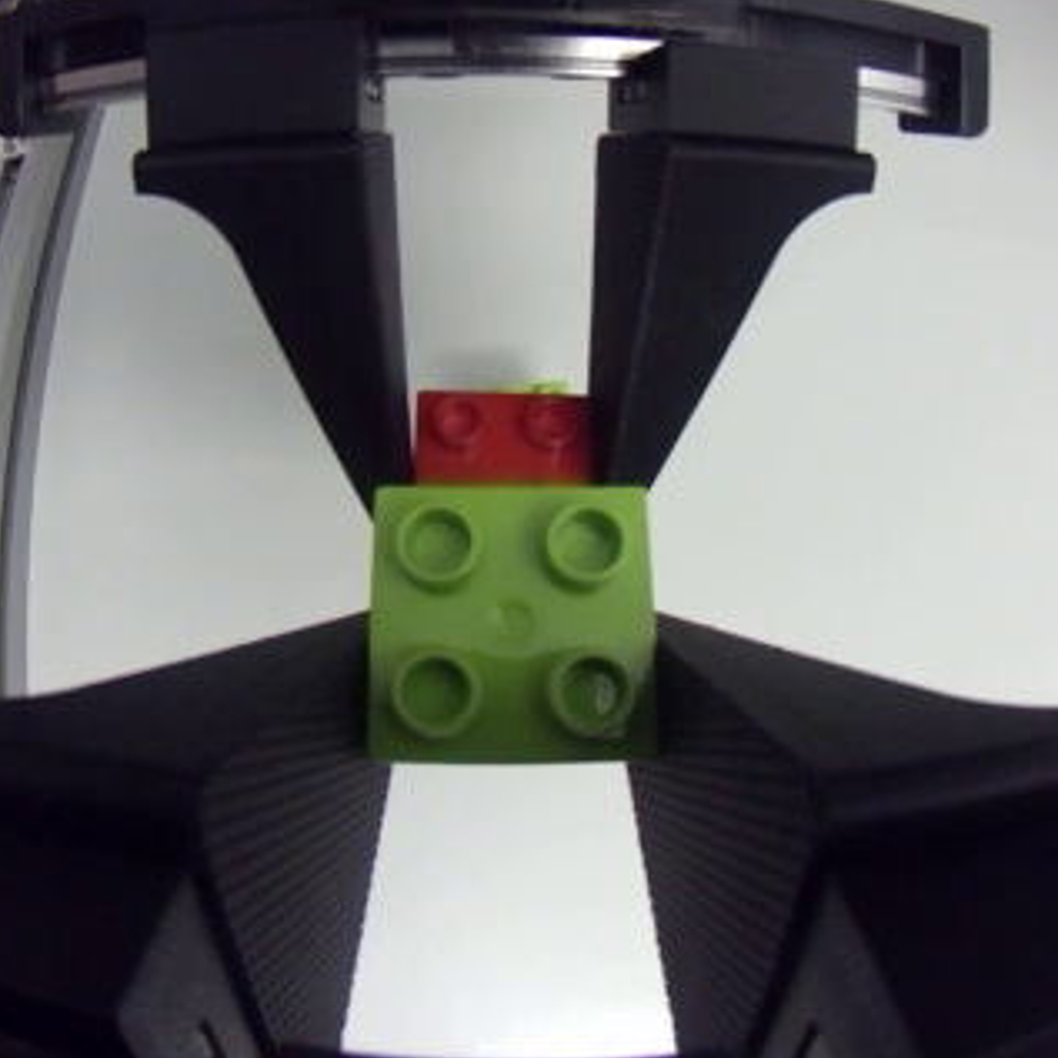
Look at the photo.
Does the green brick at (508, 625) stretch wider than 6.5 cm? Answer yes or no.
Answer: No.
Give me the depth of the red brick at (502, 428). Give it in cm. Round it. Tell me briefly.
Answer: The red brick at (502, 428) sits 13 cm from the camera.
